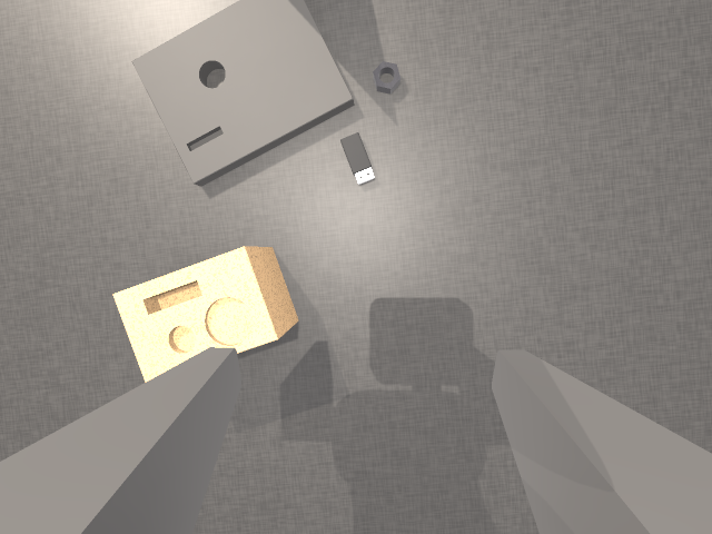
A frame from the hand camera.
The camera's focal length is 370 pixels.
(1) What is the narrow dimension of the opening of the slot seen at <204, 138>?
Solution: 0.7 centimetres
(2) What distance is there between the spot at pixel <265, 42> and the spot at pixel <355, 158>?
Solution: 11.3 centimetres
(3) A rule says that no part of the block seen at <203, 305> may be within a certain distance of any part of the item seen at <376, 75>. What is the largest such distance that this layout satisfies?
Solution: 15.2 centimetres
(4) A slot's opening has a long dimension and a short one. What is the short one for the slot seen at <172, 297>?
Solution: 1.1 centimetres
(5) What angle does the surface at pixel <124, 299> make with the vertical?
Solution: 90°
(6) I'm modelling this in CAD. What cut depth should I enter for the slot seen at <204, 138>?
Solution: 0.6 centimetres
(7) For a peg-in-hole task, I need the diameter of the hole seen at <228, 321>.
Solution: 3.3 centimetres
